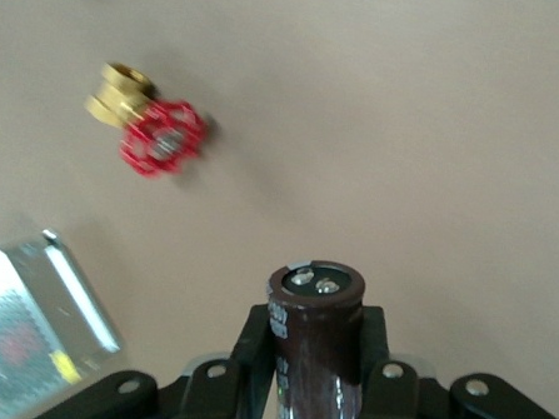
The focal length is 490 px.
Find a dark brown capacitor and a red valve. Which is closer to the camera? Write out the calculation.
Dark brown capacitor: at (313, 297), depth ≈ 14.0 cm
Red valve: at (169, 134), depth ≈ 27.8 cm
Compare the depths: 14.0 < 27.8
Closer to the camera: dark brown capacitor
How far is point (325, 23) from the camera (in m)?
0.28
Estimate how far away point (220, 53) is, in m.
0.30
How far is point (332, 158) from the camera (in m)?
0.29
